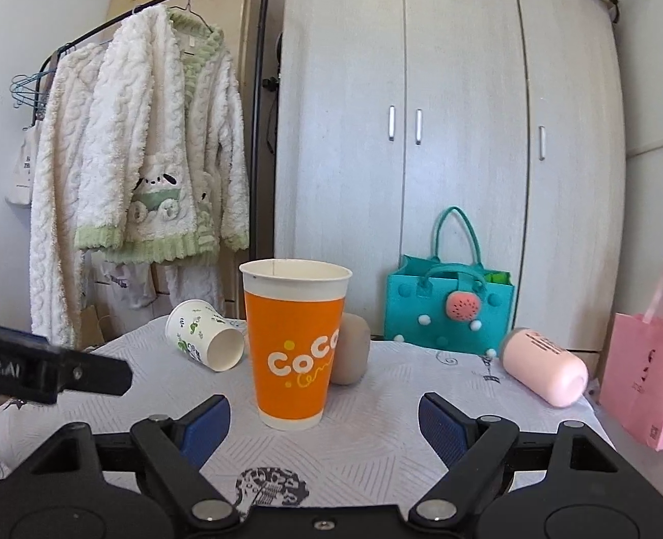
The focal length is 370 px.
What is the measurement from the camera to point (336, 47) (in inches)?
37.00

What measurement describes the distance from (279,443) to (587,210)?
1.052 meters

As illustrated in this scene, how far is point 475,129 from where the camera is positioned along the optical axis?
92.6 centimetres

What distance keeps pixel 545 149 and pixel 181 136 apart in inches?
36.72

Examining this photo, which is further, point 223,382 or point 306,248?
point 306,248

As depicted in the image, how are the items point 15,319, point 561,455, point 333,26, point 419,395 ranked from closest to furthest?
point 561,455
point 419,395
point 333,26
point 15,319

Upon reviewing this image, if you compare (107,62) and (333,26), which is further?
(333,26)

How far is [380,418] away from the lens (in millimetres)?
320

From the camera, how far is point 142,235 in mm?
748

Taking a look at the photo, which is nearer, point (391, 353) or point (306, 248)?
point (391, 353)

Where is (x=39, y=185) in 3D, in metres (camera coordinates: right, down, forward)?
(-0.717, -0.235, 0.722)

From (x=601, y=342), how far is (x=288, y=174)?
107.0 centimetres

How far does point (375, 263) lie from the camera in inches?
40.22

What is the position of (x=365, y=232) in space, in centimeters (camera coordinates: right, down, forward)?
(9.2, -10.0, 101.4)

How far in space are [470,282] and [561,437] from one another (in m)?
0.768

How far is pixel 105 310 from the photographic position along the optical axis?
1369 mm

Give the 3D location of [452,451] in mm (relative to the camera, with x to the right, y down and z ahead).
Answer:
(35, 51, 96)

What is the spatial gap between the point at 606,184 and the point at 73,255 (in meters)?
1.497

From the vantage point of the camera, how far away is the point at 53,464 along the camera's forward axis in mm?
60

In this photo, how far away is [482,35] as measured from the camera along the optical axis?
2.862ft

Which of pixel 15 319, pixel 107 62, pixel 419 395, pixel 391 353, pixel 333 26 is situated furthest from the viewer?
pixel 15 319

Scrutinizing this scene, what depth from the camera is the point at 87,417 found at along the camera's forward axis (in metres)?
0.269

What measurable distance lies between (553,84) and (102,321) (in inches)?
71.76
